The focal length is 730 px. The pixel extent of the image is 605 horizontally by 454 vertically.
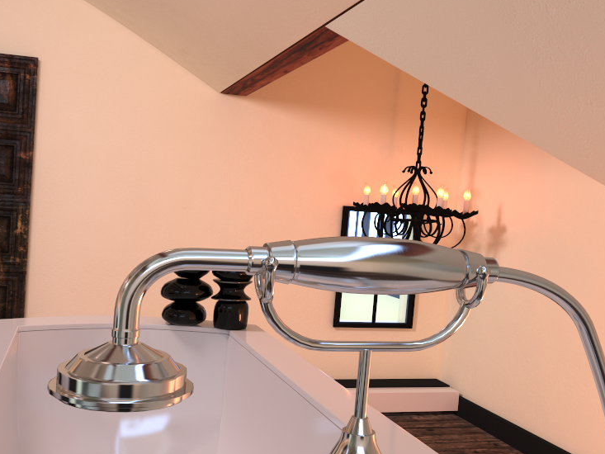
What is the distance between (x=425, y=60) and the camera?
1780 millimetres

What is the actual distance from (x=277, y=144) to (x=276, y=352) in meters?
1.94

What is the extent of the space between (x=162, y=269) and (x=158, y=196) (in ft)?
10.5

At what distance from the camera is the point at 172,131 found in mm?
3504

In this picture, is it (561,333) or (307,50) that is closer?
(307,50)

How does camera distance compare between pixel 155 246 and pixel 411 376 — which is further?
pixel 411 376

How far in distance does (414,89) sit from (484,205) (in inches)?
28.2

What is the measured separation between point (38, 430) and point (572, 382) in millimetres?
2117

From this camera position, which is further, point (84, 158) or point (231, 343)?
point (84, 158)

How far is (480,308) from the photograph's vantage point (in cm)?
370

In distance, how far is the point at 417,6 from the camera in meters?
1.67

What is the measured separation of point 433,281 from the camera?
1.31 ft

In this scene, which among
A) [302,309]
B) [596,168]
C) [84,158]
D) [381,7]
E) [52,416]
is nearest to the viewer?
[596,168]

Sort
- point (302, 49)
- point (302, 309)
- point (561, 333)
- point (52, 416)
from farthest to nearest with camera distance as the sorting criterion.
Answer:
1. point (302, 309)
2. point (561, 333)
3. point (302, 49)
4. point (52, 416)

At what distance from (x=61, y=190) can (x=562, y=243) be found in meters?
2.24

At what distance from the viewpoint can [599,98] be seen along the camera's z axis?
53.1 inches

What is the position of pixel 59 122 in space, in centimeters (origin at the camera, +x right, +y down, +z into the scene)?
(-112, -48, 334)

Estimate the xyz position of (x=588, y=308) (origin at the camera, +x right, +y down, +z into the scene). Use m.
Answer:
(1.14, 0.33, 2.96)

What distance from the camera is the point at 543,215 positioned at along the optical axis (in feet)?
10.7

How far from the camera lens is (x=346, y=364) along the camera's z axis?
386 centimetres

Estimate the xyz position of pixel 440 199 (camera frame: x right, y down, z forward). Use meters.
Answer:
(0.61, -0.12, 3.27)

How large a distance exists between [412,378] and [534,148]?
55.3 inches

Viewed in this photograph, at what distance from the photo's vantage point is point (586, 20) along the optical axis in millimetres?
1265
